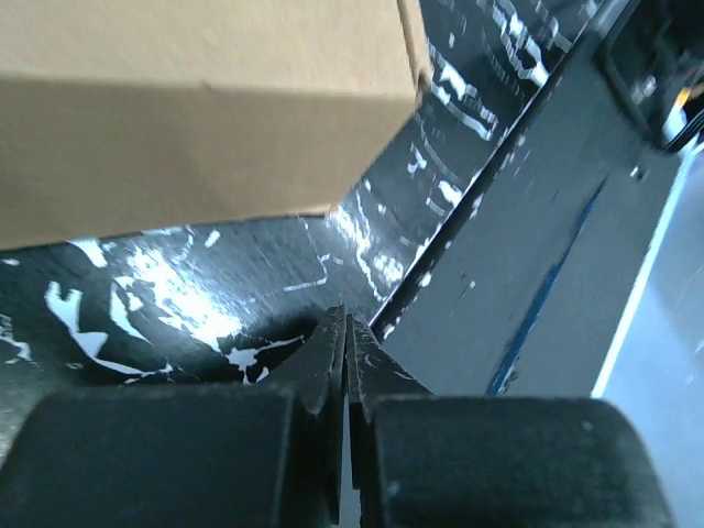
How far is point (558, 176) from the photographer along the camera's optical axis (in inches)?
9.17

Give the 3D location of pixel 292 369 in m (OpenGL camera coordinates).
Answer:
(-0.013, -0.022, -0.092)

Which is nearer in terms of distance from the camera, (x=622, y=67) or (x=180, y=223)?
(x=180, y=223)

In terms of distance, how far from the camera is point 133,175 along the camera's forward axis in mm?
100

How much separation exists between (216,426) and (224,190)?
9.6 centimetres

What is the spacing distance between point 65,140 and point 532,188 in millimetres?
204

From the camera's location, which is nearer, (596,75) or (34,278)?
(34,278)

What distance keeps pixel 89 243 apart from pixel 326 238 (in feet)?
0.25

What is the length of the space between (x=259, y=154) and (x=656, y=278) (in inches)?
10.79

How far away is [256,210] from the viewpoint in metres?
0.14

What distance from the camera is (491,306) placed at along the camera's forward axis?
0.643ft

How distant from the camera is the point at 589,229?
240mm

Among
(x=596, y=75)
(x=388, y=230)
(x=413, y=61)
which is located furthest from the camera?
(x=596, y=75)

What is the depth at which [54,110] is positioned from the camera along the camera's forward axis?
75 mm

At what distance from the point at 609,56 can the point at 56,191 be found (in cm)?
30.1

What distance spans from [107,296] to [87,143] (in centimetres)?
5.2

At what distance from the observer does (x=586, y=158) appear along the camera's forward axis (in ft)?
0.81

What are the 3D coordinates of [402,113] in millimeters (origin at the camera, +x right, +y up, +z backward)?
(13, 40, -112)

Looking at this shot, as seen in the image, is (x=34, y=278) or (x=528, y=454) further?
(x=34, y=278)

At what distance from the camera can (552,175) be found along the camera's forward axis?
0.23m

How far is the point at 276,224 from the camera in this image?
150 millimetres

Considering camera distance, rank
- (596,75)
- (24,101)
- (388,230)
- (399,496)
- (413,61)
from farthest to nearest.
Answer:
(596,75), (388,230), (413,61), (24,101), (399,496)

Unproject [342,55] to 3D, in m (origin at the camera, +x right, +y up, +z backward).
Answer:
(-0.003, 0.049, -0.098)
